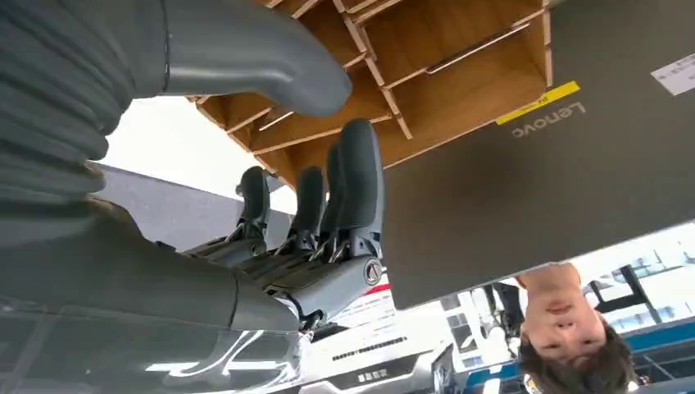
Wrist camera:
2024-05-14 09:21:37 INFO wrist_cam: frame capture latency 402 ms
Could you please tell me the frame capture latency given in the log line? The frame capture latency was 402 ms.
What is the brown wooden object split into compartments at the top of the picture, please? A divided wooden box
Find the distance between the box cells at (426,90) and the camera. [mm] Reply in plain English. The box cells at (426,90) are at a depth of 269 millimeters.
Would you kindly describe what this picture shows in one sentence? A dark grey robotic hand is in the foreground beside a wooden divided box and a Lenovo-branded panel, with an upside-down view of a person in the background.
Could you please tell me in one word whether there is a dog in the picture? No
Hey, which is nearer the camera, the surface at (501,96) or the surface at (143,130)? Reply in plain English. Checking the surface at (501,96) against the surface at (143,130), the one with less depth is the surface at (501,96).
